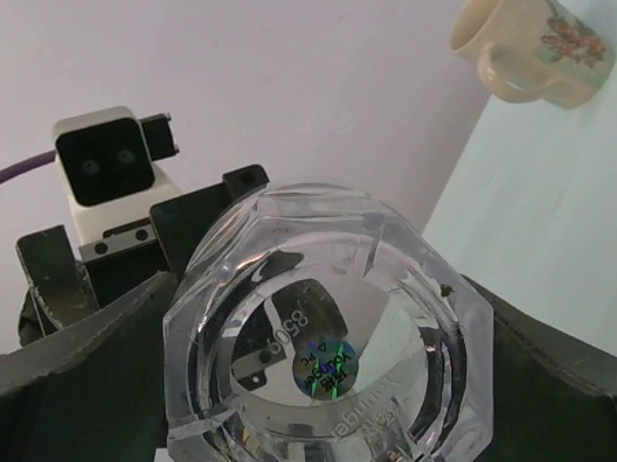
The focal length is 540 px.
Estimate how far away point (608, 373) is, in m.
0.08
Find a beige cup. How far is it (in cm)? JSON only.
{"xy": [534, 51], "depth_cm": 49.0}
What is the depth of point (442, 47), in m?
0.77
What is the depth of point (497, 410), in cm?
10.5
